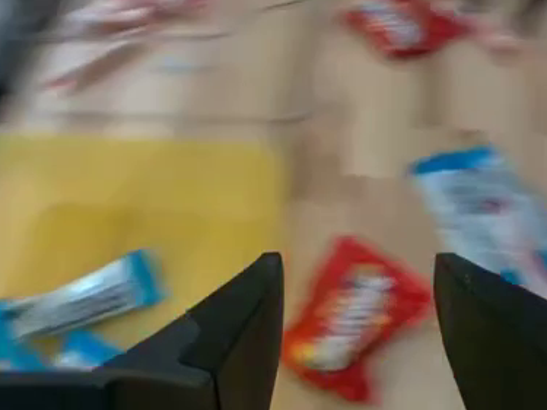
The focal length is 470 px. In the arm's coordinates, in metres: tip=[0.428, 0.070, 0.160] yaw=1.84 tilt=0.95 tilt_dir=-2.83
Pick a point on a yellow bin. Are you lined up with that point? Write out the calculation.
Yellow bin: at (67, 200)
Where the gripper would land if lowered vertically: (357, 399)
Gap right in the image ≈ -0.182 m
Gap up in the image ≈ 0.121 m
Image right, in the arm's axes = (cos(yaw), sin(yaw)) = (cos(1.84), sin(1.84)) = (-0.266, 0.964)
Image up, in the arm's axes = (-sin(yaw), cos(yaw)) = (-0.964, -0.266)
Move = gap right · image right + gap up · image up = -0.182 · (-0.266, 0.964) + 0.121 · (-0.964, -0.266) = (-0.068, -0.208) m
New position = tip + move = (0.428, 0.070) + (-0.068, -0.208) = (0.360, -0.138) m
Distance to move = √((-0.068)² + (-0.208)²) = 0.219 m
Lined up (within 0.02 m)? 0.219 ≥ 0.02, so no
